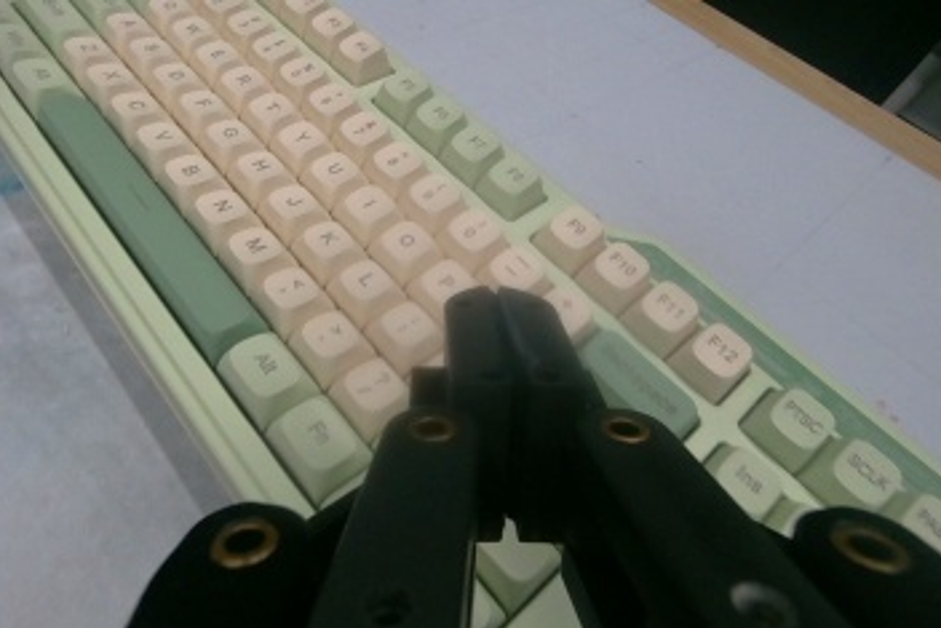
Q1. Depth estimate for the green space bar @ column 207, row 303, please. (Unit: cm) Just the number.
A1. 15.6

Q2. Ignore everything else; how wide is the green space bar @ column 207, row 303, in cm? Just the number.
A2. 1.7

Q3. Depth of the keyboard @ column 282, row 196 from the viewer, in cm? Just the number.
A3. 18.1

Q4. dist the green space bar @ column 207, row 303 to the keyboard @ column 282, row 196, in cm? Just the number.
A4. 4.4

